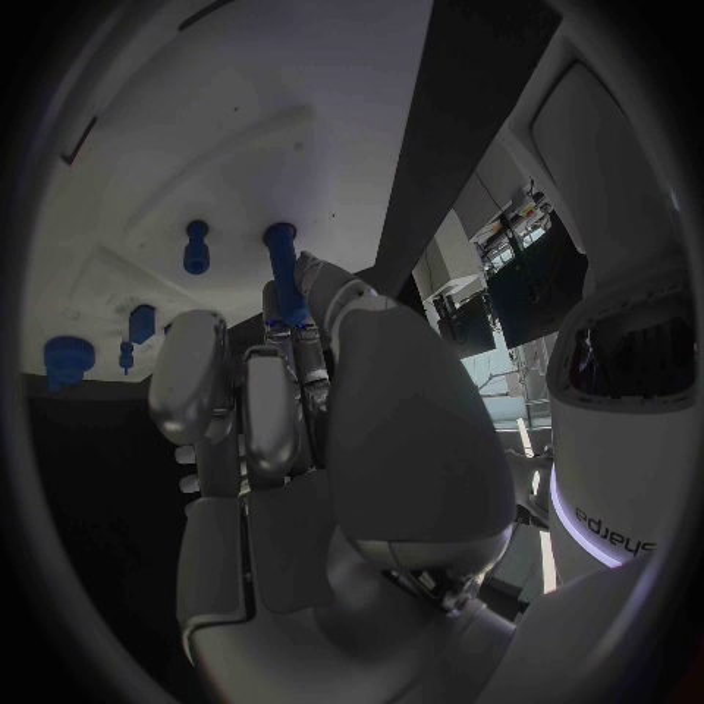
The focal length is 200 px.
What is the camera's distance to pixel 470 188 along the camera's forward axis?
76.3cm

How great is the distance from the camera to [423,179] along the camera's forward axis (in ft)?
0.406

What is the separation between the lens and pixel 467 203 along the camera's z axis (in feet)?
2.640

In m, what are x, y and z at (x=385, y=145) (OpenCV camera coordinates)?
(0.021, -0.092, 0.088)

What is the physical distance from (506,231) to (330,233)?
1.077 m

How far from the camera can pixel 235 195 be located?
0.252 ft

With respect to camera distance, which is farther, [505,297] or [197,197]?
[505,297]

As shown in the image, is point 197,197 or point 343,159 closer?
point 197,197

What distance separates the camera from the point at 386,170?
0.105 meters

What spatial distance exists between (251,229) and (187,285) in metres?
0.063

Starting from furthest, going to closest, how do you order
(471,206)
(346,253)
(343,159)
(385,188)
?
(471,206)
(346,253)
(385,188)
(343,159)

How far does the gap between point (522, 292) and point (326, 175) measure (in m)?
1.208

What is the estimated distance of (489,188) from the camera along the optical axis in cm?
66.8

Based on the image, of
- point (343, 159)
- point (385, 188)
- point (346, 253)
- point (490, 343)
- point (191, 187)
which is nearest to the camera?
point (191, 187)

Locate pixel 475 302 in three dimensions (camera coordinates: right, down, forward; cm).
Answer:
(104.5, -30.8, 139.0)

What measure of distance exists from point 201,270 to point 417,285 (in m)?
1.802

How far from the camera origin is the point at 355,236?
159mm

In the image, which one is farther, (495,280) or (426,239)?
(495,280)

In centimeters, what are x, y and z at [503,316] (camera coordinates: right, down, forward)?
(93.2, -16.3, 95.3)

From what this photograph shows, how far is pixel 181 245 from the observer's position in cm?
8.2

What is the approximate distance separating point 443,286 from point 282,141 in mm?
1595

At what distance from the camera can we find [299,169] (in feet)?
0.269

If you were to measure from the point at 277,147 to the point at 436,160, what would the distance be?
11.0 centimetres
